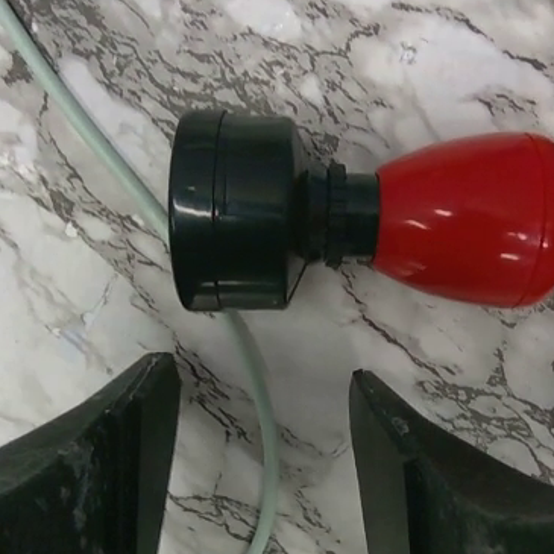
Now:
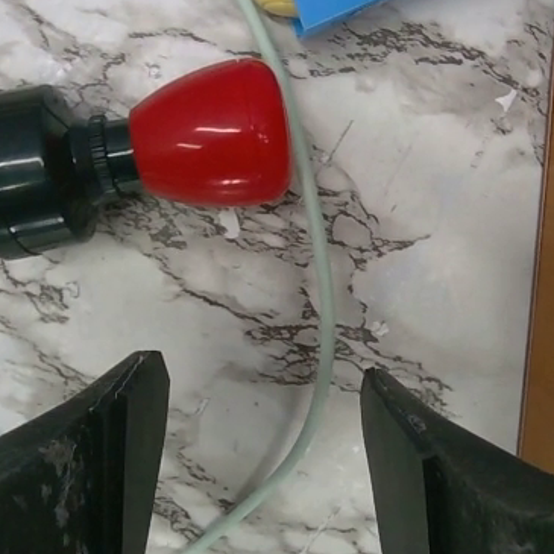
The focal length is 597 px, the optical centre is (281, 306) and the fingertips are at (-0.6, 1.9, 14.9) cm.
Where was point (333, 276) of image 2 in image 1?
[540, 346]
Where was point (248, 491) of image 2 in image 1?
[361, 550]
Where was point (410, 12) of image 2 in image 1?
out of view
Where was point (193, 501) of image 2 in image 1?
[298, 545]
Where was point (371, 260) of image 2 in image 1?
out of view
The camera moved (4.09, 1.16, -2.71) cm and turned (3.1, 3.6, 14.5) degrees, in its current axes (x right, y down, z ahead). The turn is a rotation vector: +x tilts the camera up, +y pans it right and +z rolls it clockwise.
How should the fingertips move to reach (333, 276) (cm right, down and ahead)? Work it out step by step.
Match in image 1: (540, 346)
Lens distortion: small
With the camera's turn undone = (540, 346) rotated by (-3.1, -3.6, -14.5) degrees = (503, 317)
Shift in x = 503 − 333 = 170 px
Pixels from centre = 503 − 281 = 222 px
Depth = (focal length × move right − pixels from centre × move ahead) ÷ shift = (597 × 4.09 − 222 × (-2.71)) ÷ 170 = (2441.73 − (-601.62)) ÷ 170 = 3043.35 ÷ 170 = 17.9 cm
Right of the camera = (x − centre x) × depth ÷ focal length = (333 − 281) × 17.9 ÷ 597 = 1.6 cm
Down from the camera = (y − centre y) × depth ÷ focal length = (276 − 306) × 17.9 ÷ 597 = -0.9 cm
From the fingertips = (right, down, depth) − fingertips = (1.6, -0.9, 17.9) − (-0.6, 1.9, 14.9) = (2.2, -2.8, 3.0) cm
If I closed now, would that point be between the fingertips? no
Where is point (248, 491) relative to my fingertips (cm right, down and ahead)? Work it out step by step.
Match in image 1: (361, 550)
Lens distortion: small
With the camera's turn undone = (361, 550) rotated by (-3.1, -3.6, -14.5) degrees = (388, 562)
Shift in x = 388 − 248 = 140 px
Pixels from centre = 388 − 281 = 107 px
Depth = (focal length × move right − pixels from centre × move ahead) ÷ shift = (597 × 4.09 − 107 × (-2.71)) ÷ 140 = (2441.73 − (-289.97)) ÷ 140 = 2731.7 ÷ 140 = 19.5 cm
Right of the camera = (x − centre x) × depth ÷ focal length = (248 − 281) × 19.5 ÷ 597 = -1.1 cm
Down from the camera = (y − centre y) × depth ÷ focal length = (491 − 306) × 19.5 ÷ 597 = 6.0 cm
From the fingertips = (right, down, depth) − fingertips = (-1.1, 6.0, 19.5) − (-0.6, 1.9, 14.9) = (-0.5, 4.1, 4.6) cm
If I closed now, would that point be between the fingertips? no
